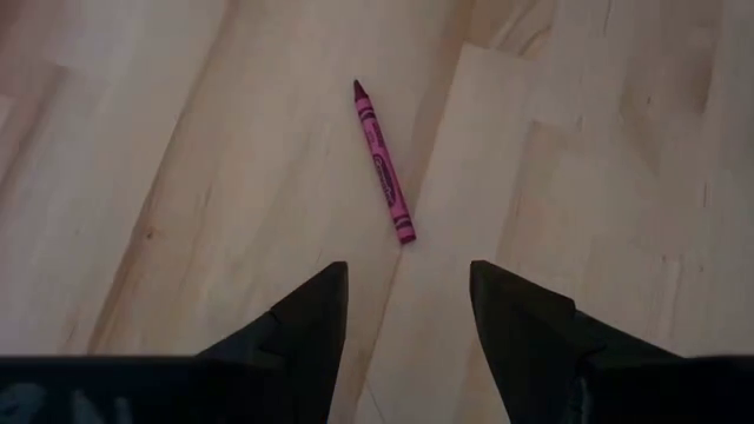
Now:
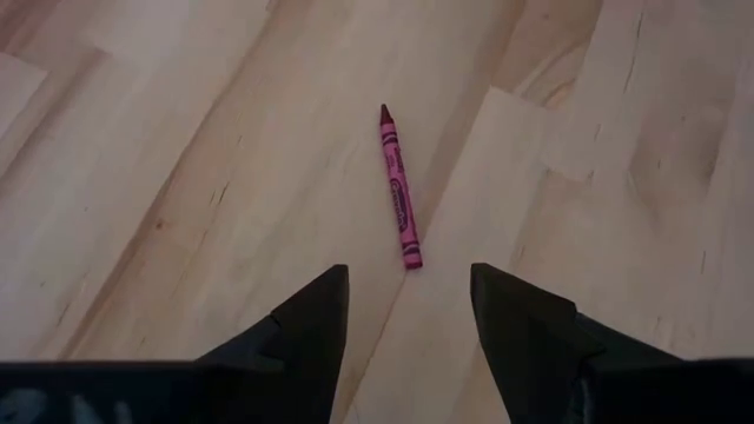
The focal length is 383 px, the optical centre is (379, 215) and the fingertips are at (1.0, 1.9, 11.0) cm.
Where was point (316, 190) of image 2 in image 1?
[299, 178]
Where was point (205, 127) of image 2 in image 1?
[180, 132]
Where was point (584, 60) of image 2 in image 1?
[559, 4]
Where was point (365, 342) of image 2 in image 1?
[370, 321]
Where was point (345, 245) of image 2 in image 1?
[337, 231]
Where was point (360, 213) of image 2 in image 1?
[347, 195]
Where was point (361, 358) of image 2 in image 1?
[367, 337]
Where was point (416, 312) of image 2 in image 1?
[416, 286]
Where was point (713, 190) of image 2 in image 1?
[708, 119]
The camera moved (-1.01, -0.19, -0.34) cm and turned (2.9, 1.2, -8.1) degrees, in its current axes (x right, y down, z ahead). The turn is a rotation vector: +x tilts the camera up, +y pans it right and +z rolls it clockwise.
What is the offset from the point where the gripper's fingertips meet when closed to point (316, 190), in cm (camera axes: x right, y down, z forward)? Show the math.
Match in image 1: (299, 178)
Lens distortion: small
Corrected for the turn = (299, 178) rotated by (-2.9, -1.2, 8.1) degrees = (296, 186)
Shift in x = 296 - 316 = -20 px
Pixels from centre = 296 - 379 = -83 px
Depth = (focal length · move right - pixels from centre · move ahead) / shift = (383 · (-1.01) - (-83) · (-0.34)) / (-20) = (-386.83 - 28.22) / (-20) = -415.05 / (-20) = 20.8 cm
Right of the camera = (x - centre x) · depth / focal length = (316 - 379) · 20.8 / 383 = -3.4 cm
Down from the camera = (y - centre y) · depth / focal length = (190 - 215) · 20.8 / 383 = -1.4 cm
From the fingertips = (right, down, depth) - fingertips = (-3.4, -1.4, 20.8) - (1.0, 1.9, 11.0) = (-4.4, -3.3, 9.8) cm
Would closing now pinch that exact spot? no
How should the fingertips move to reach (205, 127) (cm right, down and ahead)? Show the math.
Match in image 1: (180, 132)
Lens distortion: small
Corrected for the turn = (180, 132) rotated by (-2.9, -1.2, 8.1) degrees = (184, 124)
Shift in x = 184 - 205 = -21 px
Pixels from centre = 184 - 379 = -195 px
Depth = (focal length · move right - pixels from centre · move ahead) / shift = (383 · (-1.01) - (-195) · (-0.34)) / (-21) = (-386.83 - 66.3) / (-21) = -453.13 / (-21) = 21.6 cm
Right of the camera = (x - centre x) · depth / focal length = (205 - 379) · 21.6 / 383 = -9.8 cm
Down from the camera = (y - centre y) · depth / focal length = (127 - 215) · 21.6 / 383 = -5.0 cm
From the fingertips = (right, down, depth) - fingertips = (-9.8, -5.0, 21.6) - (1.0, 1.9, 11.0) = (-10.8, -6.9, 10.6) cm
Would closing now pinch that exact spot? no
